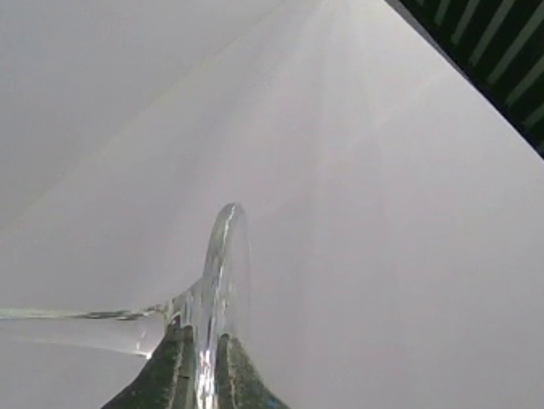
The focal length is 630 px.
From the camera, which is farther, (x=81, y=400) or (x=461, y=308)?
(x=81, y=400)

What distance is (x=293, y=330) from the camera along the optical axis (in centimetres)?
84.4

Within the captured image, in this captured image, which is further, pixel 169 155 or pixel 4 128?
pixel 169 155

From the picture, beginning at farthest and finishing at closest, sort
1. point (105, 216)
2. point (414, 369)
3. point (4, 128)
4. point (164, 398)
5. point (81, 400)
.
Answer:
point (105, 216)
point (81, 400)
point (414, 369)
point (4, 128)
point (164, 398)

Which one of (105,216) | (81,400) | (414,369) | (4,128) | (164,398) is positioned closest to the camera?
(164,398)

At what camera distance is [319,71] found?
938 mm

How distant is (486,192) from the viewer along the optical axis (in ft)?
2.766

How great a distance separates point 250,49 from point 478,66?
8.974 ft

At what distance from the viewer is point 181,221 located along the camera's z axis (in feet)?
3.009

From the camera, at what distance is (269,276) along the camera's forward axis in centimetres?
86.8

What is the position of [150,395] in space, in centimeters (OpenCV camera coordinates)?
(-2.0, 3.1, 9.8)

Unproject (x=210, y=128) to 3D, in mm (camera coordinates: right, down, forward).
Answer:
(-93, -111, 945)

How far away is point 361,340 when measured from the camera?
2.721ft

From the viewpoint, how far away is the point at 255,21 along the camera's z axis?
3.175ft

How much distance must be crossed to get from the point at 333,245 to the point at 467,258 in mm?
170

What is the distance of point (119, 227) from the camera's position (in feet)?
3.063

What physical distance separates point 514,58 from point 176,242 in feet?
8.652

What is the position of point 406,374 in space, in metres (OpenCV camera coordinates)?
(0.173, 0.220, 0.817)

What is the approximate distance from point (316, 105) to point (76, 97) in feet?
1.093

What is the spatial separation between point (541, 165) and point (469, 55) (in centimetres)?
281.7

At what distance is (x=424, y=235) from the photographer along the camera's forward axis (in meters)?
0.846

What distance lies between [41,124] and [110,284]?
0.826 feet
